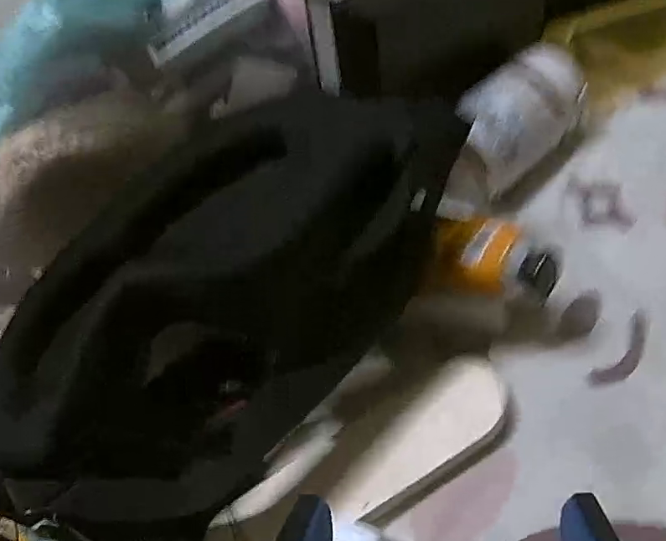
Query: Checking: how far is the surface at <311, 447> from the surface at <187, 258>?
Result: 8.6 centimetres
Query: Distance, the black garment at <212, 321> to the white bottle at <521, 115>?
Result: 15.2 centimetres
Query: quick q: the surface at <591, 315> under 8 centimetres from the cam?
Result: No
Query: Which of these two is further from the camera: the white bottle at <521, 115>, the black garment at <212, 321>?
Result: The white bottle
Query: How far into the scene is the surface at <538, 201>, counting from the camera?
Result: 22.3 centimetres
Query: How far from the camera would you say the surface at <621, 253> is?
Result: 19.5 centimetres
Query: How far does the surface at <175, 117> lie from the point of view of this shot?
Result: 22.9 centimetres
